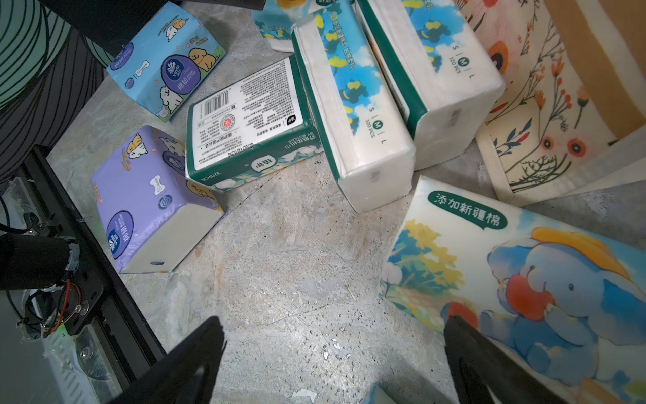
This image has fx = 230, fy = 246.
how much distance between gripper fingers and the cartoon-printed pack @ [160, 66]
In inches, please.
14.4 inches.
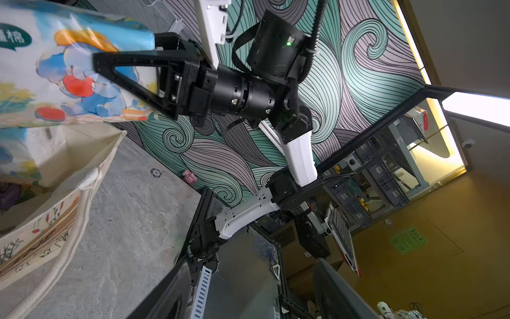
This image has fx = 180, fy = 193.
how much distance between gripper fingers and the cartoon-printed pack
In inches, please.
8.3 inches.
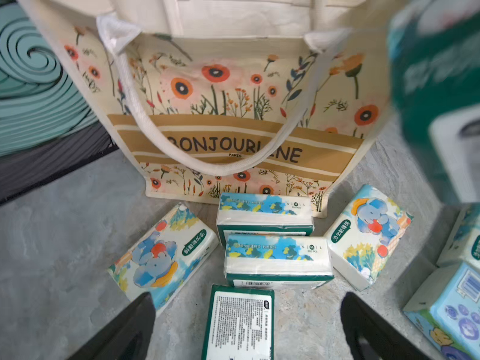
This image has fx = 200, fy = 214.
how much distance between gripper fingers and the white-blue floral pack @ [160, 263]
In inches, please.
9.7 inches.
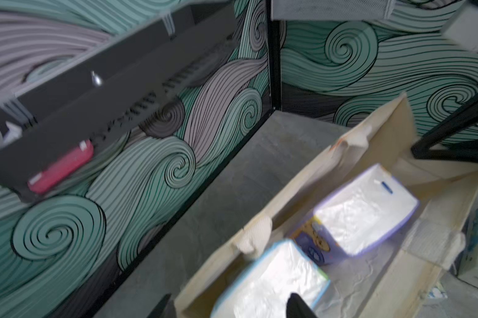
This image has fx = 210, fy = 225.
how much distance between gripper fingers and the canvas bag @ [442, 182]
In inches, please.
10.3 inches.
